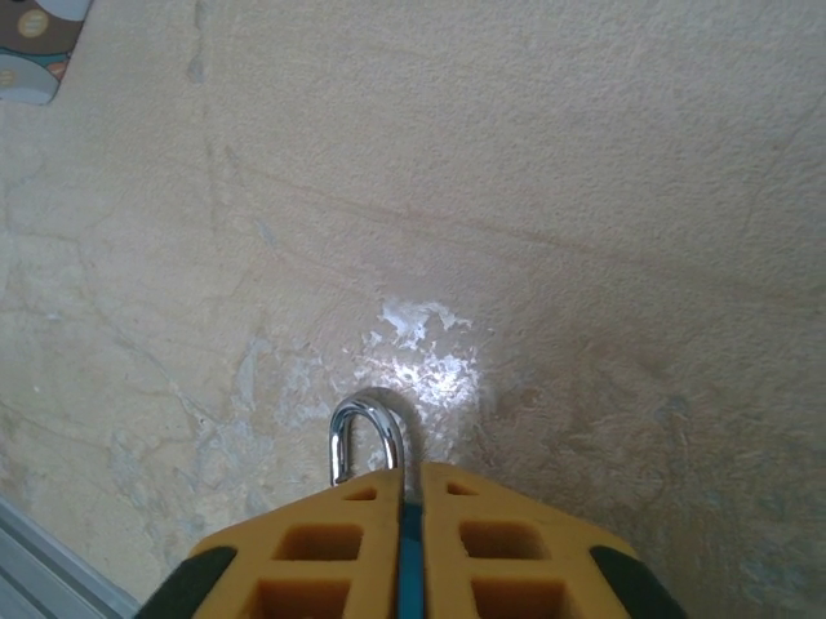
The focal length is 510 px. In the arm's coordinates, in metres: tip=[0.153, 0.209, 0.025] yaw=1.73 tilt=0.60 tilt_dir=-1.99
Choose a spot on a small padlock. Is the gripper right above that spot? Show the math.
Small padlock: at (371, 424)
Spot straight below the gripper: (452, 471)
Gap right in the picture: about -0.020 m
Gap up in the picture: about 0.007 m
Picture right, in the arm's axes = (cos(yaw), sin(yaw)) = (cos(1.73), sin(1.73)) = (-0.159, 0.987)
Picture up, in the arm's axes = (-sin(yaw), cos(yaw)) = (-0.987, -0.159)
Move = gap right * picture right + gap up * picture up = -0.020 * (-0.159, 0.987) + 0.007 * (-0.987, -0.159) = (-0.004, -0.021) m
Goal = tip + move = (0.153, 0.209) + (-0.004, -0.021) = (0.149, 0.188) m
Distance to move = sqrt((-0.004)^2 + (-0.021)^2) = 0.021 m
Lined up (within 0.02 m)? 0.021 >= 0.02, so no
